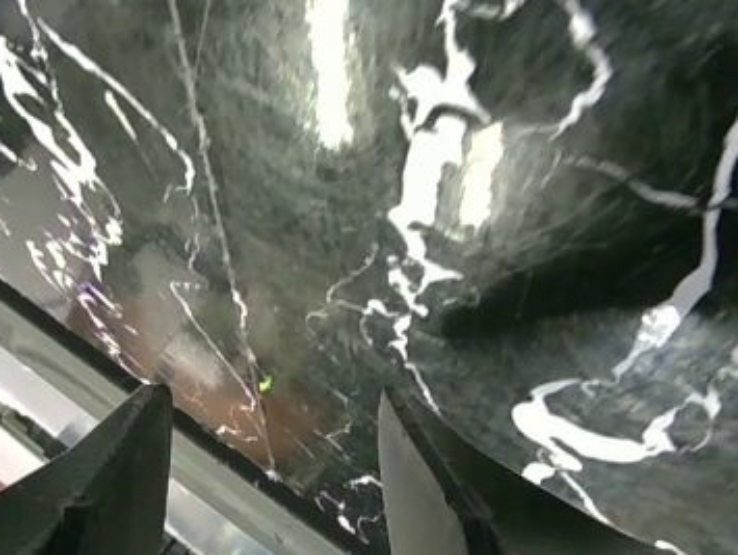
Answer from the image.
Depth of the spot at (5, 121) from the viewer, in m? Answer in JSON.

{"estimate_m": 0.194}

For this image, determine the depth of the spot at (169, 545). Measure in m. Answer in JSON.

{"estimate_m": 0.986}

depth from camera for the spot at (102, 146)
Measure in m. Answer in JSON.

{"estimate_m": 0.169}

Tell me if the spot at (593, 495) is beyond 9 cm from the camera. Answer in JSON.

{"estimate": true}

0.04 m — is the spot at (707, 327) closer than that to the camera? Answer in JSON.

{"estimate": false}

